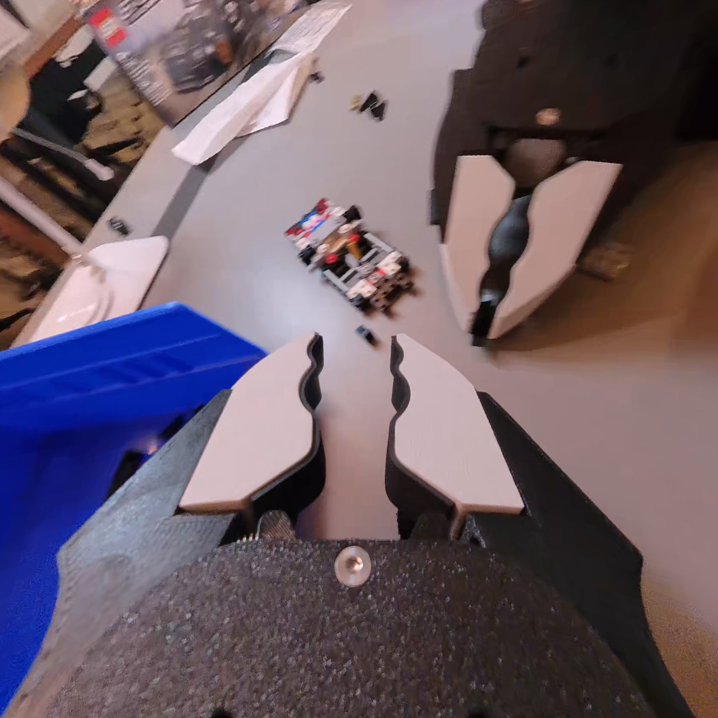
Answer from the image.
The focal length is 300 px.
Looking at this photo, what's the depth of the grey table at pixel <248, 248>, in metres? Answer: ~0.31 metres.
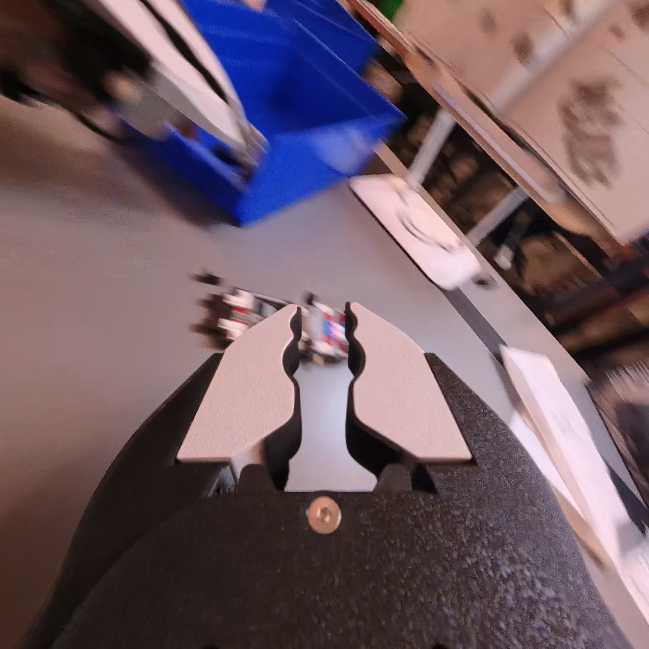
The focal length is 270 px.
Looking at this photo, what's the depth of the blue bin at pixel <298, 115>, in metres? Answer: ~0.45 metres.
